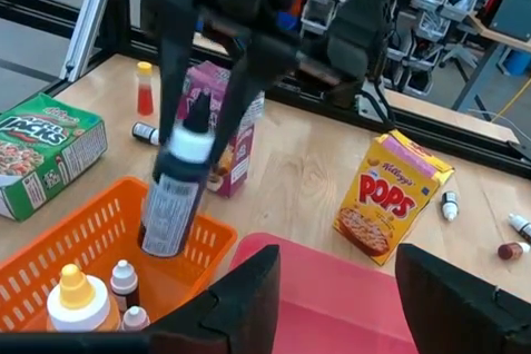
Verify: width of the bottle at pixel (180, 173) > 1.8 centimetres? Yep
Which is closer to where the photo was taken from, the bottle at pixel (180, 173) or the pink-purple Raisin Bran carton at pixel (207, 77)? bottle
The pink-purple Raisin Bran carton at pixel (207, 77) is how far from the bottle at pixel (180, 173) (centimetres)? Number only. 15.0
